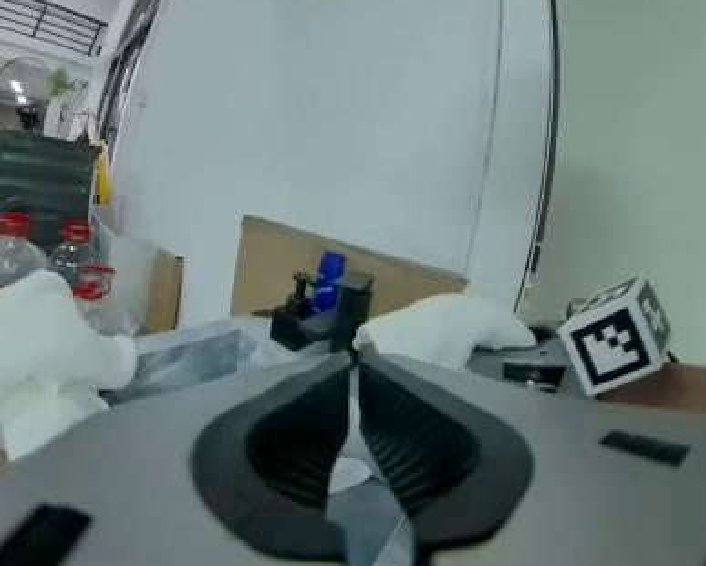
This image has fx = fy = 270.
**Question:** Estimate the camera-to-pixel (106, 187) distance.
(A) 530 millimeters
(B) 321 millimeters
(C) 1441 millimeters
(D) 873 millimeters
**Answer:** C

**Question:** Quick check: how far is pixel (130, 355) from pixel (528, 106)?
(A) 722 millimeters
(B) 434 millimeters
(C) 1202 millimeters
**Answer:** A

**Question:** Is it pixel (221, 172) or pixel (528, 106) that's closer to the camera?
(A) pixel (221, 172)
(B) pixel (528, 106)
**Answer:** B

